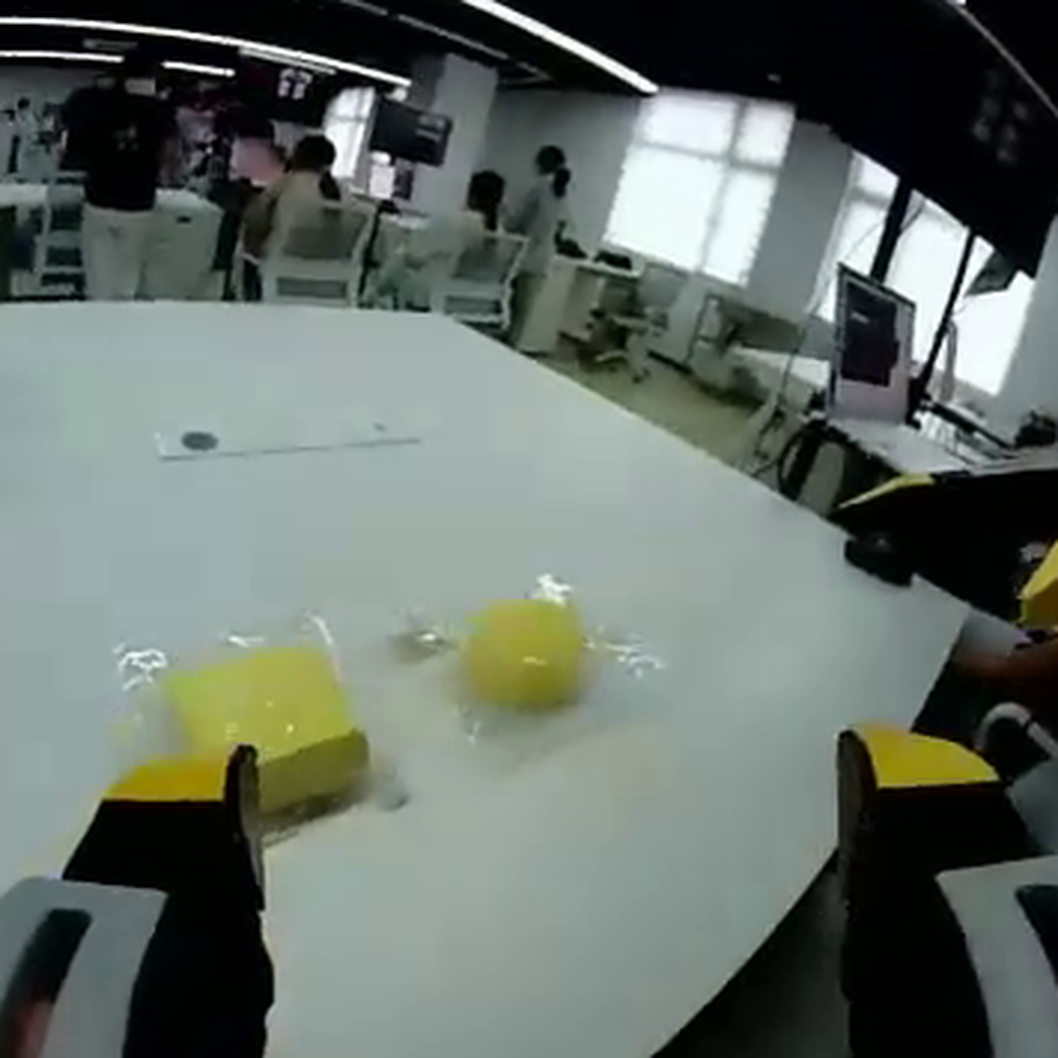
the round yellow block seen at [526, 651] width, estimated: 0.077 m
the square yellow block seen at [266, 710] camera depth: 0.258 m
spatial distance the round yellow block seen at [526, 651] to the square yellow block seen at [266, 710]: 0.160 m
